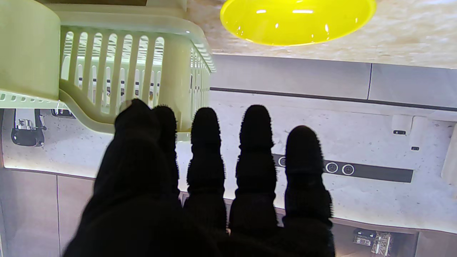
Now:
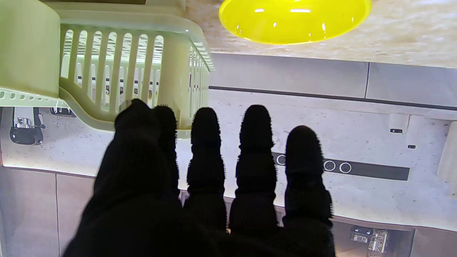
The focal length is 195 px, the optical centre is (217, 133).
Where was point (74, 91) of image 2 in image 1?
[74, 93]
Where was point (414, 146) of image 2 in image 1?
[417, 148]
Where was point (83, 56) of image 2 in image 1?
[83, 58]
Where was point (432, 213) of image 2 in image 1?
[436, 216]
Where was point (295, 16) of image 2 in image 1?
[297, 17]
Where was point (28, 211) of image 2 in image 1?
[29, 212]
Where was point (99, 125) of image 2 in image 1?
[99, 128]
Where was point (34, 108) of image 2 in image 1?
[35, 110]
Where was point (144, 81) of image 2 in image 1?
[145, 82]
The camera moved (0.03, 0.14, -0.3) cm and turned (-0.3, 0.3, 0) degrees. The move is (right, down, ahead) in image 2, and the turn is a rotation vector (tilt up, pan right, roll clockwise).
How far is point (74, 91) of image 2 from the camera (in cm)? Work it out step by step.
Match in image 1: (74, 93)
Lens distortion: small
Corrected for the turn = (74, 93) rotated by (0.3, -0.3, 0) degrees = (72, 92)
Disparity in x = 72 - 74 = -2 px, too small to triangulate
Estimated depth ≈ 24.4 cm
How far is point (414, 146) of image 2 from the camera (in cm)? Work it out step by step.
Match in image 1: (417, 148)
Lens distortion: small
Corrected for the turn = (417, 148) rotated by (0.3, -0.3, 0) degrees = (415, 147)
Disparity in x = 415 - 414 = 1 px, too small to triangulate
Estimated depth ≈ 49.0 cm
